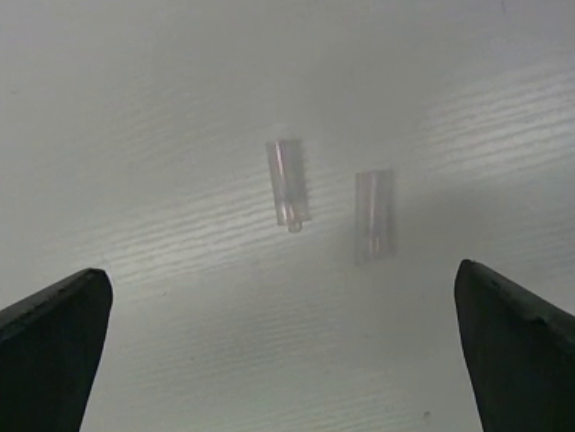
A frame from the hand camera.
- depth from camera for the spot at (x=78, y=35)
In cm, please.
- 31.3 cm.
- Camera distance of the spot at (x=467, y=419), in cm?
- 27.0 cm.
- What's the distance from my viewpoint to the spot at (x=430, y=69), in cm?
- 26.7 cm.
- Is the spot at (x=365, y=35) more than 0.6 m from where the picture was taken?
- No.
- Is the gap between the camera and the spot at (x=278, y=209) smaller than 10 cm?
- No.
